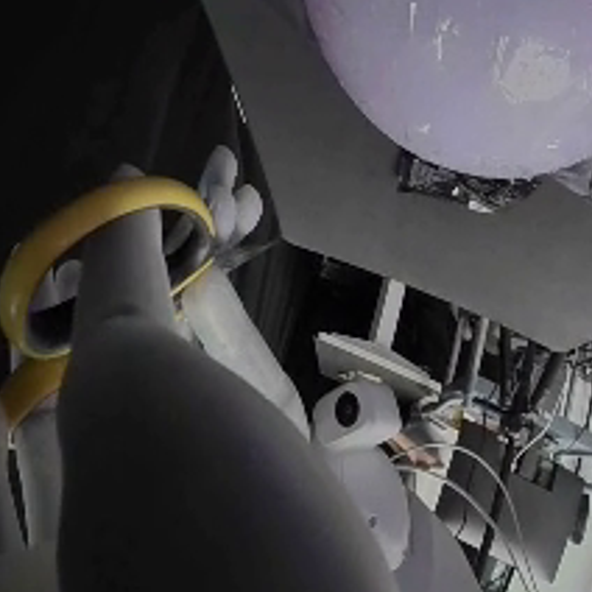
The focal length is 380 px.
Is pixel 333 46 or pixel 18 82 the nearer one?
pixel 333 46

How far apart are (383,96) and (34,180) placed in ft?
1.88

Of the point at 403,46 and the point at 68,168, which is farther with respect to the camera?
the point at 68,168

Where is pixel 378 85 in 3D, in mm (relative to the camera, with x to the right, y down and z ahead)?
(37, -68, 151)

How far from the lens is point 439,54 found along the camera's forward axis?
12.3 cm

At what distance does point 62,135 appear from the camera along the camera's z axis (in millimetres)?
535

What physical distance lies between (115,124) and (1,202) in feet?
0.94

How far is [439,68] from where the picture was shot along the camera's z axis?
0.418 ft

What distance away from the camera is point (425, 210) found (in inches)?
20.57

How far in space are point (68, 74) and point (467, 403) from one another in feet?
4.86

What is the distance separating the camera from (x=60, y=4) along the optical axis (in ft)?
1.50

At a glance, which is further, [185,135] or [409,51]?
[185,135]

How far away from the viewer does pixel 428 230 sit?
1.843ft

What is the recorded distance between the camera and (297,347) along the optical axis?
10.491 feet

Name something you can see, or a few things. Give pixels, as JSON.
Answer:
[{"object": "yellow handles", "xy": [51, 249]}]

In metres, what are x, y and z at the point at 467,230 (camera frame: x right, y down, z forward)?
(0.244, -0.075, 0.525)

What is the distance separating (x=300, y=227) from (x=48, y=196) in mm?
450

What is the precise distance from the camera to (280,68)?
0.37 meters
